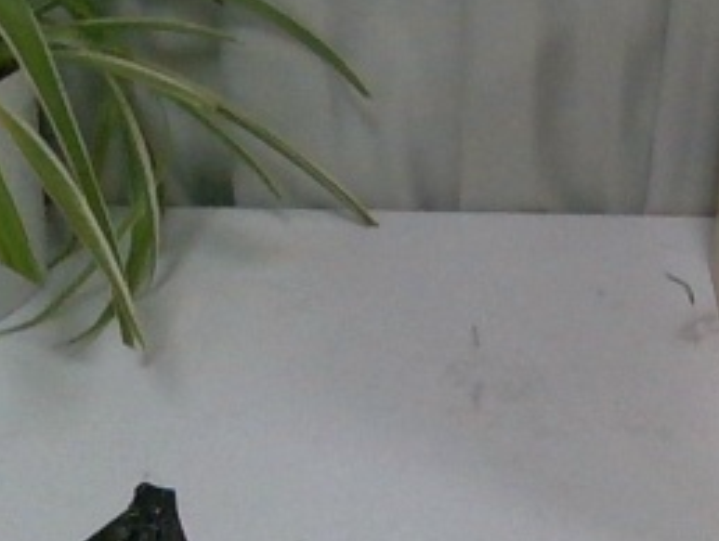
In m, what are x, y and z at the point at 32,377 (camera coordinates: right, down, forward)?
(-0.161, 0.054, 0.579)

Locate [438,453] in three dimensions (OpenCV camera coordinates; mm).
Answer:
(37, 84, 510)

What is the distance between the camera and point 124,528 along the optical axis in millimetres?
95

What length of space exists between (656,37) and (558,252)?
0.138m

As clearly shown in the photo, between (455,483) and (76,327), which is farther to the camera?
(76,327)

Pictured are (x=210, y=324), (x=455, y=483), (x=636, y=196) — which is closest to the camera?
(x=455, y=483)

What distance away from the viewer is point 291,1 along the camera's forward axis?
2.118 ft

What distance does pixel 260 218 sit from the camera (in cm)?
71.7

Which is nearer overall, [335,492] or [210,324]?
[335,492]

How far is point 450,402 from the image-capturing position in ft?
1.778

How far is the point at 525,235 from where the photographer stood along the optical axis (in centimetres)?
68.2

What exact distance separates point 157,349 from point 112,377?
28mm

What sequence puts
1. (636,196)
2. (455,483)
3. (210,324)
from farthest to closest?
1. (636,196)
2. (210,324)
3. (455,483)

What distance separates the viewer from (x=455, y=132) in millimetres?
685

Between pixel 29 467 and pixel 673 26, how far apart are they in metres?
0.402

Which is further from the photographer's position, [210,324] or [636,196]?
[636,196]

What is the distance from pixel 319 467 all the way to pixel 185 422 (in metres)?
0.074

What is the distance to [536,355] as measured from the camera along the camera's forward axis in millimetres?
571

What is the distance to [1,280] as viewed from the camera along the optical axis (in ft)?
1.983

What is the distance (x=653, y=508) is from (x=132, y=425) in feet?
0.803

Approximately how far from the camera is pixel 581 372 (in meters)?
0.557

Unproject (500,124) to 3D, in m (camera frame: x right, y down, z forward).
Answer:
(0.086, -0.089, 0.674)

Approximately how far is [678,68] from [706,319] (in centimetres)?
14.7
